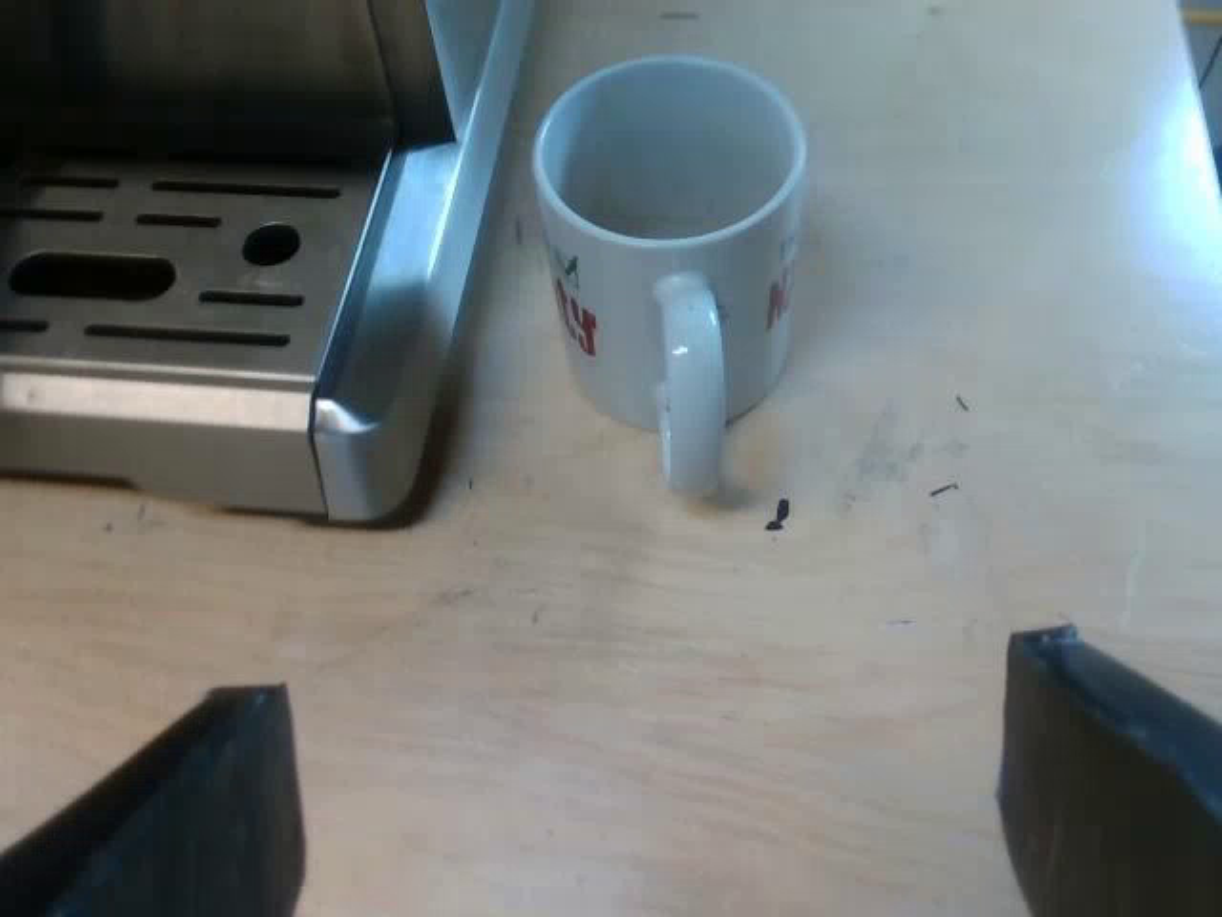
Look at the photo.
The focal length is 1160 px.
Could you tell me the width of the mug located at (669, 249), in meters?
Just about 0.075m.
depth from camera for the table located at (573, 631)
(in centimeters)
The depth is 36.8cm.
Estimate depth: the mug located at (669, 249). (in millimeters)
331mm.
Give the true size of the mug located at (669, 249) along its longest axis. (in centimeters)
That's around 13.5cm.
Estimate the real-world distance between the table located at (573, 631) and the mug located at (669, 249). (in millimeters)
I get 123mm.
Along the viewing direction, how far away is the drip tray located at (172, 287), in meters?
Depth: 0.377m.
